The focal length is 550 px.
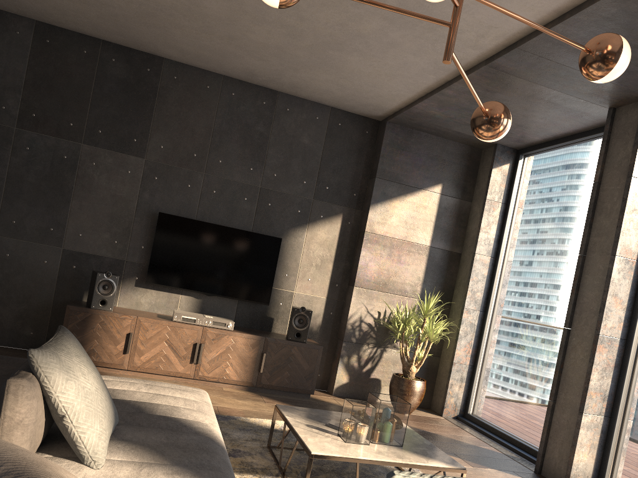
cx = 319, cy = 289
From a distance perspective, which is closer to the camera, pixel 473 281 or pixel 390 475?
pixel 390 475

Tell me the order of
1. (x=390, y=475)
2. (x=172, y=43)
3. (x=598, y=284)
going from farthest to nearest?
(x=172, y=43), (x=598, y=284), (x=390, y=475)

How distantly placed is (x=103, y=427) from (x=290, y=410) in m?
1.67

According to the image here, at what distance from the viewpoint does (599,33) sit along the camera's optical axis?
3.36 metres

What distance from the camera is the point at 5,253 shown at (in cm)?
516

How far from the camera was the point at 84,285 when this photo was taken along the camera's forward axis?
5.36m

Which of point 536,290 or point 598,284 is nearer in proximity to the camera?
point 598,284

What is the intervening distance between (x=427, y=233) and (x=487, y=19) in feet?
9.22

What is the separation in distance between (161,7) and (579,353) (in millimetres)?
4245

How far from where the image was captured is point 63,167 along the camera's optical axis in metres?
5.24

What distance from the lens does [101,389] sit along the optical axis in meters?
2.22

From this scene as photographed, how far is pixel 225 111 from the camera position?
5.61 m

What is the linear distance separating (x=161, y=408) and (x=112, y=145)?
342cm

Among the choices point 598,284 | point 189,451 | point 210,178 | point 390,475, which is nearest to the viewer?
point 390,475

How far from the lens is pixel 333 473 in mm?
3462

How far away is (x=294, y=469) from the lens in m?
3.39

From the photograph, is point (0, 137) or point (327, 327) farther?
point (327, 327)

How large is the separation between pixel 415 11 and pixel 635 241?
7.65 feet

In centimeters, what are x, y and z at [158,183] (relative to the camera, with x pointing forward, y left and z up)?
(549, 160, 105)

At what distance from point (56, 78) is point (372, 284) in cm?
370

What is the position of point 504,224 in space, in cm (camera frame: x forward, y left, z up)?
(595, -201, 70)

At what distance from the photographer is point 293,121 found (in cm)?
581

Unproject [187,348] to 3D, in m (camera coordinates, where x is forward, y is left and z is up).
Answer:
(5.16, 1.24, -0.55)
